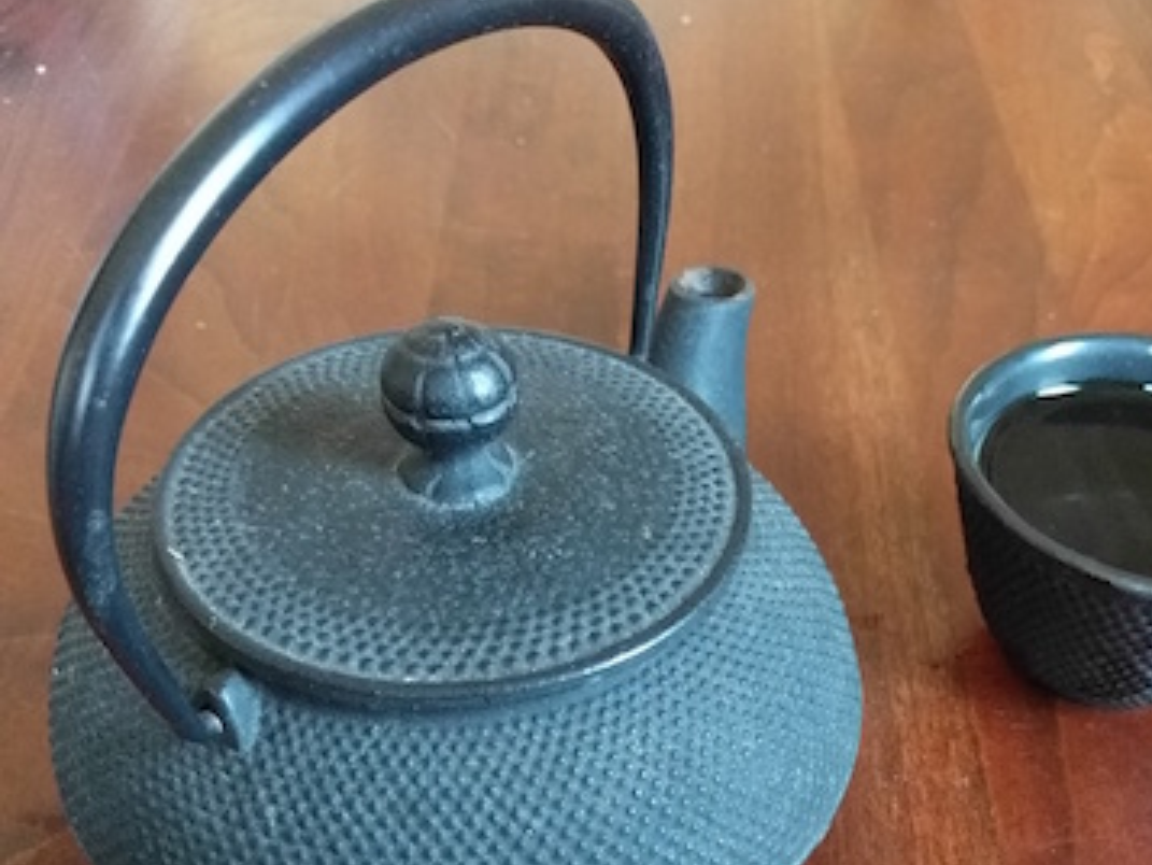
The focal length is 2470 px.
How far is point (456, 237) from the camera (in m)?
0.581
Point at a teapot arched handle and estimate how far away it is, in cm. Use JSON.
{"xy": [237, 175], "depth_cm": 32.8}
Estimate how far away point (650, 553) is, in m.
0.374
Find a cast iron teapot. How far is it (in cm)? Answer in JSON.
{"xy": [437, 601], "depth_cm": 36.2}
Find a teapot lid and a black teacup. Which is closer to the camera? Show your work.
Teapot lid: pixel (446, 511), depth ≈ 37.3 cm
Black teacup: pixel (1147, 511), depth ≈ 46.1 cm
Comparison: 37.3 < 46.1
Closer: teapot lid
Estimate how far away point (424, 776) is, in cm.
35.9
